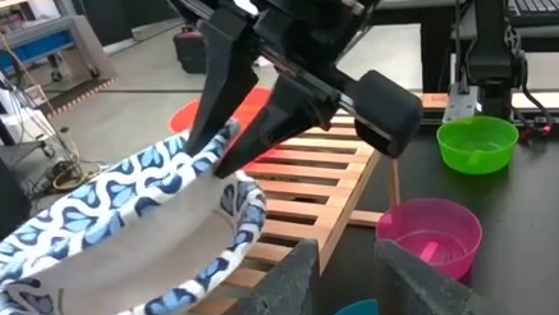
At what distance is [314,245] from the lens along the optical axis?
103 millimetres

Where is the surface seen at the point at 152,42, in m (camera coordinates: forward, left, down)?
(5.799, 1.687, -1.527)

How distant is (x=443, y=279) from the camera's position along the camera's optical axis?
7.7cm

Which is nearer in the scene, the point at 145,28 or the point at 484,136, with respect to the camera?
the point at 484,136

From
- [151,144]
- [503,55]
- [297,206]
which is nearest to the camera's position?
[297,206]

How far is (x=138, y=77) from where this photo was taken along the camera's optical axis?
15.345 ft

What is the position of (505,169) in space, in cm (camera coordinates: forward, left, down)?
(61.3, -34.9, 1.8)

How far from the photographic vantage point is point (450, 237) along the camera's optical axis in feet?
1.624

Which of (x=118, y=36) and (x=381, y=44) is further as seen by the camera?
(x=118, y=36)

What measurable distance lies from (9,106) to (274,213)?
3.760m

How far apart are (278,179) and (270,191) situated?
25 millimetres

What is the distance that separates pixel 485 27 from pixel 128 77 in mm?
4662

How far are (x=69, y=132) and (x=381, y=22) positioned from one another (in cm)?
324.8

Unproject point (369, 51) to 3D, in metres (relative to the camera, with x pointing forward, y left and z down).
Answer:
(3.712, -0.803, -0.937)

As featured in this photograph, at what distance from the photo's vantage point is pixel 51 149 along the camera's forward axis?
3.343m

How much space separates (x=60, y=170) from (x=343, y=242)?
2918 mm

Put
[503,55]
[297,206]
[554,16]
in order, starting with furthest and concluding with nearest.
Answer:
[554,16] → [503,55] → [297,206]

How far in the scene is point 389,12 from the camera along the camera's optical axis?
1.126m

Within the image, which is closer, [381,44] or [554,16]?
[554,16]

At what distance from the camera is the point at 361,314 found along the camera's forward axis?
1.312 ft

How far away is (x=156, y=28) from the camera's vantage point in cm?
592.1

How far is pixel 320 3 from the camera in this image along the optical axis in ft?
0.775

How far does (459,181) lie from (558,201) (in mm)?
134
